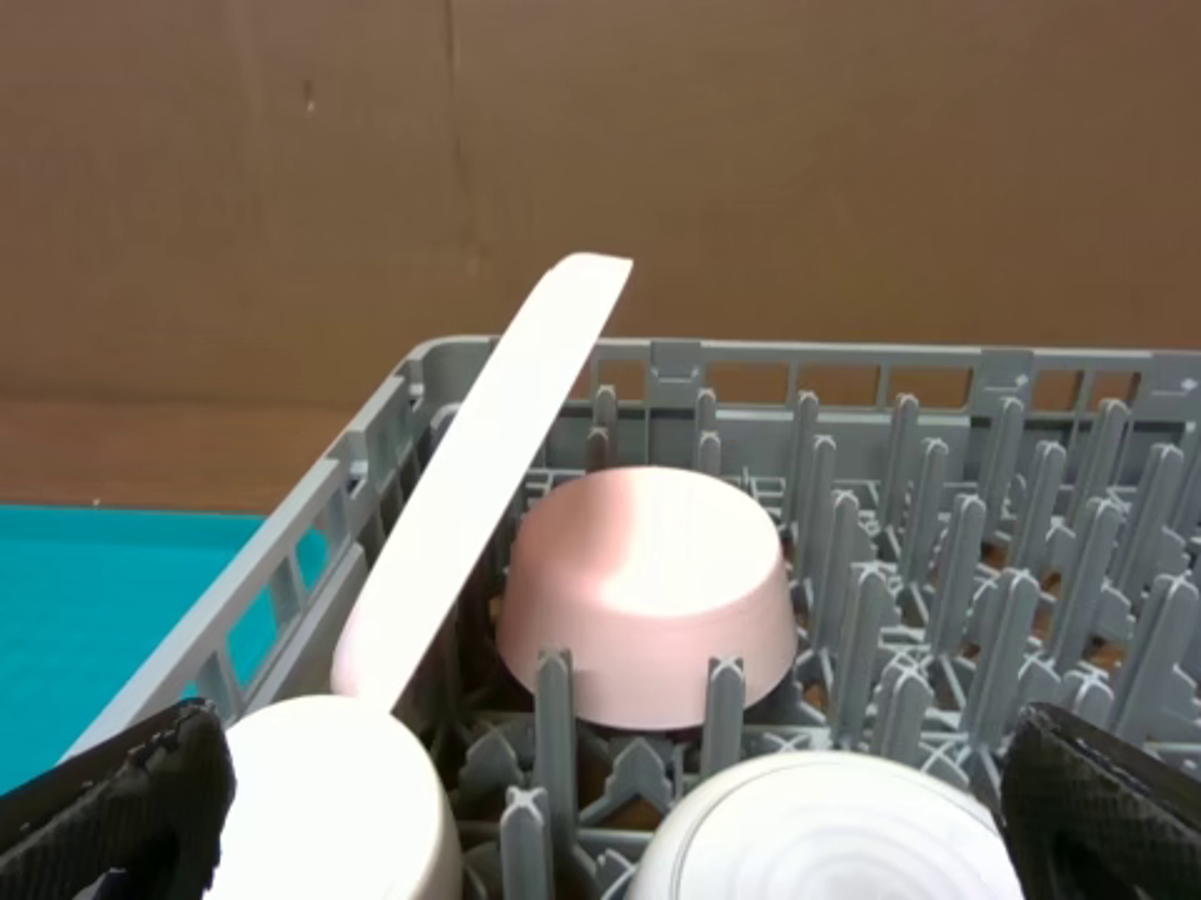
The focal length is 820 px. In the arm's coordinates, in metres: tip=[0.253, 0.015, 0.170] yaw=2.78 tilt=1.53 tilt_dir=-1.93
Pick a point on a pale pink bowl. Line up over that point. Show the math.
Pale pink bowl: at (646, 588)
Where the gripper would land: below the picture
Error right in the picture ≈ 0.010 m
Error up in the picture ≈ 0.150 m
Picture right, in the arm's axes = (cos(yaw), sin(yaw)) = (cos(2.78), sin(2.78)) = (-0.935, 0.354)
Picture up, in the arm's axes = (-sin(yaw), cos(yaw)) = (-0.354, -0.935)
Move = error right × picture right + error up × picture up = 0.010 × (-0.935, 0.354) + 0.150 × (-0.354, -0.935) = (-0.062, -0.137) m
Goal = tip + move = (0.253, 0.015) + (-0.062, -0.137) = (0.191, -0.122) m
Distance to move = √((-0.062)² + (-0.137)²) = 0.150 m
Lined up before the move (within 0.02 m)? 0.150 ≥ 0.02, so no
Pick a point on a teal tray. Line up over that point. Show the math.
Teal tray: at (1, 608)
Where the gripper would land: below the picture
Error right in the picture ≈ -0.311 m
Error up in the picture ≈ 0.254 m
Picture right, in the arm's axes = (cos(yaw), sin(yaw)) = (cos(2.78), sin(2.78)) = (-0.935, 0.354)
Picture up, in the arm's axes = (-sin(yaw), cos(yaw)) = (-0.354, -0.935)
Move = error right × picture right + error up × picture up = -0.311 × (-0.935, 0.354) + 0.254 × (-0.354, -0.935) = (0.201, -0.348) m
Goal = tip + move = (0.253, 0.015) + (0.201, -0.348) = (0.454, -0.333) m
Distance to move = √(0.201² + (-0.348)²) = 0.402 m
Lined up before the move (within 0.02 m)? 0.402 ≥ 0.02, so no
